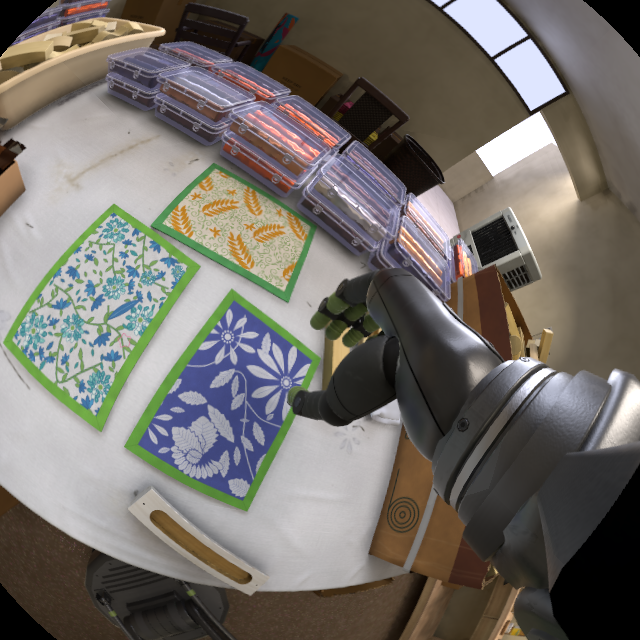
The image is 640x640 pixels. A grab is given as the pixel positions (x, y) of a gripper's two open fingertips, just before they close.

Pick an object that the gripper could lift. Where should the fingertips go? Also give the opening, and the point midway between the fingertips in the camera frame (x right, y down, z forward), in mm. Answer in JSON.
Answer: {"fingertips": [[184, 560], [218, 531]], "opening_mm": 62, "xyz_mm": [-134, 256, 176]}

